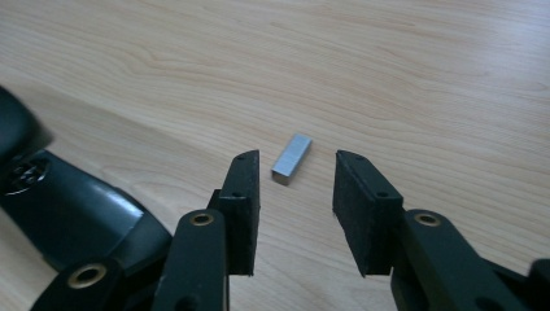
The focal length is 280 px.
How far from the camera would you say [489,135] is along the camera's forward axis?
0.200 meters

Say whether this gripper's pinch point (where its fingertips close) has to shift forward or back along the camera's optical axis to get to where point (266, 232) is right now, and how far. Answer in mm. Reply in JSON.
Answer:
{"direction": "forward", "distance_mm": 49}

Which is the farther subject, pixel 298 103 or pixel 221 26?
pixel 221 26

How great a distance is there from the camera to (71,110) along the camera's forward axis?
0.757 feet

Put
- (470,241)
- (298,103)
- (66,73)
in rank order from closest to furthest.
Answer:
1. (470,241)
2. (298,103)
3. (66,73)

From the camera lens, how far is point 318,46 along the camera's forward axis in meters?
0.276

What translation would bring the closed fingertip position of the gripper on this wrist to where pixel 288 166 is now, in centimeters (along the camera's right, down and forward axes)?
(0.0, 0.1, 6.5)

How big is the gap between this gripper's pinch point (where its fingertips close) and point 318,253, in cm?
6.4

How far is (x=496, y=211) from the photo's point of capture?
0.164 m

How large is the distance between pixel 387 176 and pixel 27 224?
0.213 meters

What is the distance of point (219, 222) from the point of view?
0.068 meters

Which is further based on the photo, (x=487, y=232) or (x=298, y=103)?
(x=298, y=103)

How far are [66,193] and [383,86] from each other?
241 millimetres

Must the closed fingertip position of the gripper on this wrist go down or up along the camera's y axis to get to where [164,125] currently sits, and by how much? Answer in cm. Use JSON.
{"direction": "up", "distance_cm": 3.0}

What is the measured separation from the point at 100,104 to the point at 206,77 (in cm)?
9.1

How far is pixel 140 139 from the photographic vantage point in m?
0.209

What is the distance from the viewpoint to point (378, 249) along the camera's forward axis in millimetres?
77

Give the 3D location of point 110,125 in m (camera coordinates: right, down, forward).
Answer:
(-0.128, -0.023, 0.219)

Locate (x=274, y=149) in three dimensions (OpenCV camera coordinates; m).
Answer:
(0.000, -0.004, 0.199)

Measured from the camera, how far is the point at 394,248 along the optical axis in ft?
0.245

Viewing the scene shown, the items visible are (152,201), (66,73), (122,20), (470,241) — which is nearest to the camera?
(470,241)

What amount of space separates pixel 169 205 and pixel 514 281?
16.3cm

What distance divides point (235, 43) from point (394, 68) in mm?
154

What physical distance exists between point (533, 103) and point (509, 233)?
5.02 inches

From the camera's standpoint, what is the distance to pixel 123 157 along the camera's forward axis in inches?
7.83

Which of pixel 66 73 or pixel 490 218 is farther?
pixel 66 73

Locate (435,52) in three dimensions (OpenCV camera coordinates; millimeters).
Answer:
(151, -97, 264)
